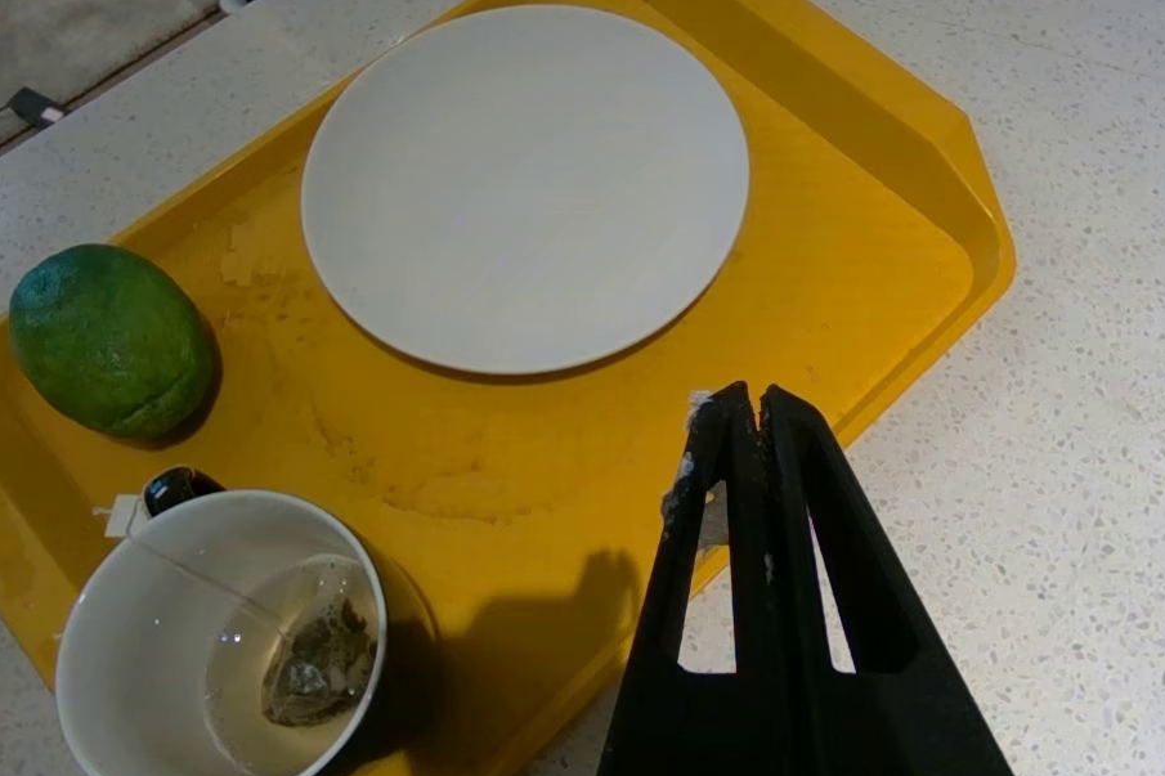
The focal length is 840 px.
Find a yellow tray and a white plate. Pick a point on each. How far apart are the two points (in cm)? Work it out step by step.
Yellow tray: at (883, 237), depth ≈ 39.6 cm
White plate: at (523, 185), depth ≈ 39.1 cm
Gap across the image ≈ 17.1 cm
Depth gap = 39.6 - 39.1 = 0.5 cm
Straight-line distance = sqrt(gap across the image^2 + depth gap^2) = sqrt(17.1^2 + 0.5^2) = 17.1 cm
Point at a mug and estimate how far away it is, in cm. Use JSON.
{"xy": [164, 750], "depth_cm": 24.3}
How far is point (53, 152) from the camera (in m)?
0.416
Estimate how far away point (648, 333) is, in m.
0.360
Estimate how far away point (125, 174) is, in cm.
41.1
